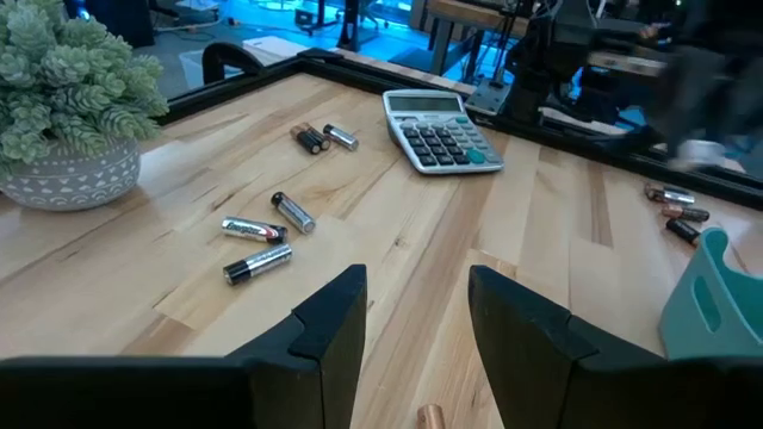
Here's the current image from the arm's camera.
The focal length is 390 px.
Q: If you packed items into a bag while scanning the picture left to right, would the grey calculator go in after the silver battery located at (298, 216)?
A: yes
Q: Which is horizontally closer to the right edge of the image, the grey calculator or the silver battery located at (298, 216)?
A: the grey calculator
